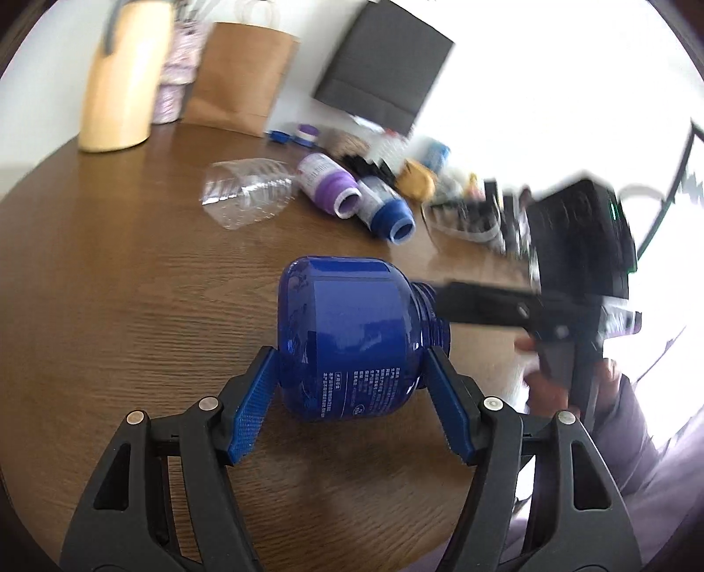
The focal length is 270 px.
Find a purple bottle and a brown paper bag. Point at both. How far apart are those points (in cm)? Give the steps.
Purple bottle: at (328, 185), depth ≈ 32.3 cm
Brown paper bag: at (240, 75), depth ≈ 42.7 cm
Offset across the image ≈ 38.6 cm
Depth offset = 42.7 - 32.3 = 10.4 cm
Distance = √(offset across the image² + depth offset²) = √(38.6² + 10.4²) = 40.0 cm
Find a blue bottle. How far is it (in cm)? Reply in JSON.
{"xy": [387, 209], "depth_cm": 33.3}
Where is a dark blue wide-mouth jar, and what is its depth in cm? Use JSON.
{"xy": [352, 339], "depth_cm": 10.7}
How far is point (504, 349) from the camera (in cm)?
30.4
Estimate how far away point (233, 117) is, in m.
0.483
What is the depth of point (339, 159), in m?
0.629
